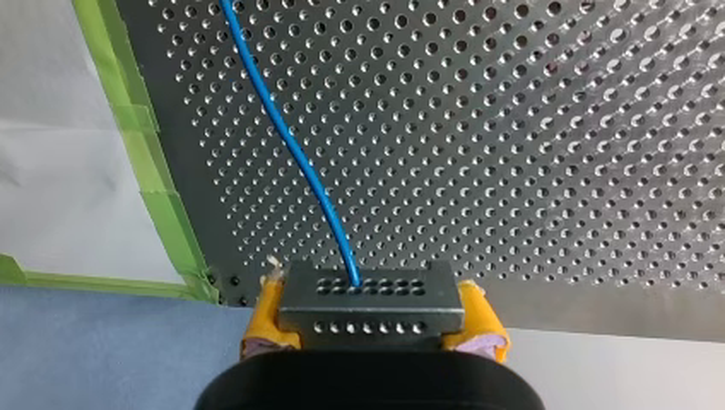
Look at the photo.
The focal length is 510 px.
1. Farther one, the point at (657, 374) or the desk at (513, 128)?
point at (657, 374)
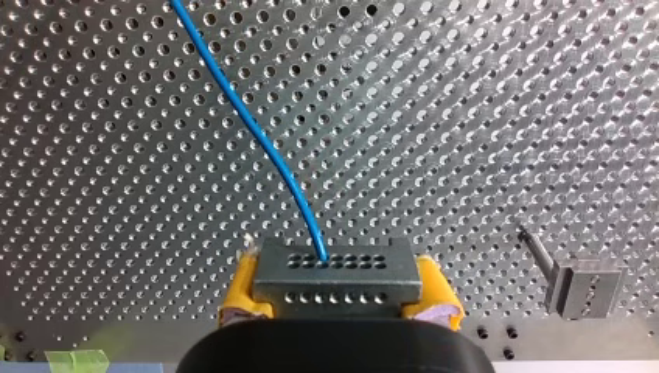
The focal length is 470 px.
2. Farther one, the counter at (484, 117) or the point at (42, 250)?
point at (42, 250)
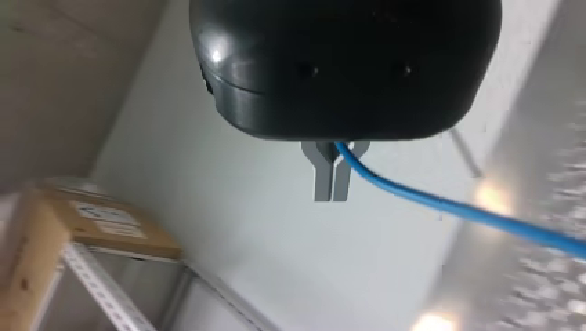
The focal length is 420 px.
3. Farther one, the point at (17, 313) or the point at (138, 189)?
point at (138, 189)
